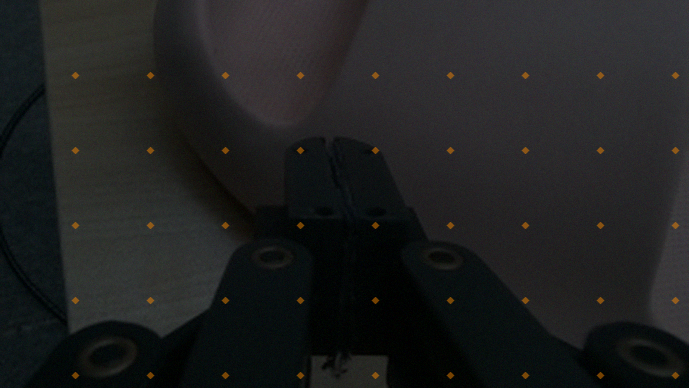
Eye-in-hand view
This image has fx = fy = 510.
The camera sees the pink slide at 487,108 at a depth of 13 centimetres.
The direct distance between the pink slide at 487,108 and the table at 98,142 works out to 11 centimetres.
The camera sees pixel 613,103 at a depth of 12 centimetres.
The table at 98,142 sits 15 centimetres from the camera.
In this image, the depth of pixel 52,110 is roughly 15 centimetres.
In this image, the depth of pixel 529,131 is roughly 12 centimetres.
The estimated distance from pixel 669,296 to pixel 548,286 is 8 centimetres.
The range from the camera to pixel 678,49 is 12 centimetres.
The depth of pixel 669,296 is 18 centimetres.
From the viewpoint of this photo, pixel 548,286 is 13 centimetres away.
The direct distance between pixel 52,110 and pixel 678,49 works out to 17 centimetres.
